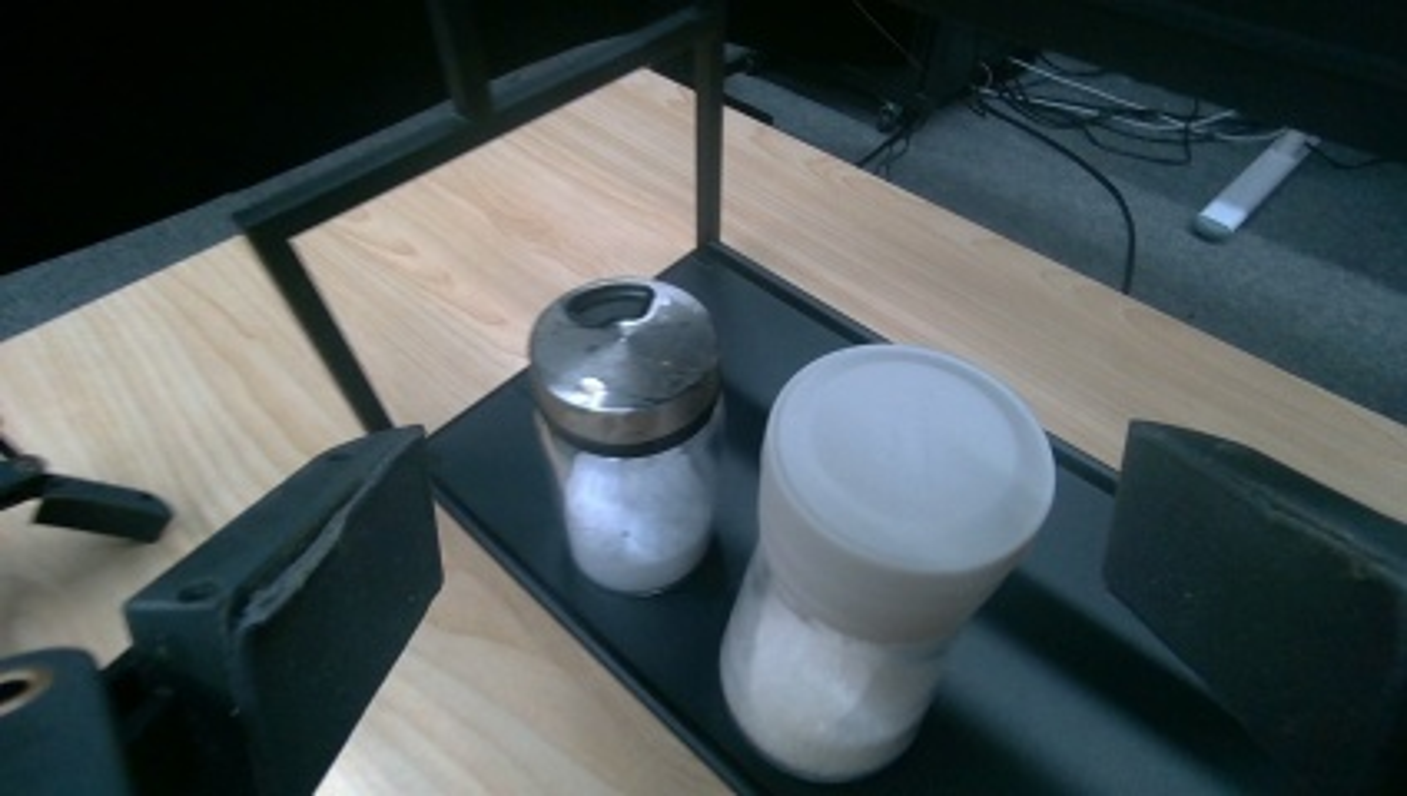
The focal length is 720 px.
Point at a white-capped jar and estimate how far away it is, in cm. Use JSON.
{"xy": [890, 548], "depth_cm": 12.6}
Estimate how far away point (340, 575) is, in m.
0.07
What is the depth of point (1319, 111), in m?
0.18
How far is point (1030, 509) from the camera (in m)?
0.13
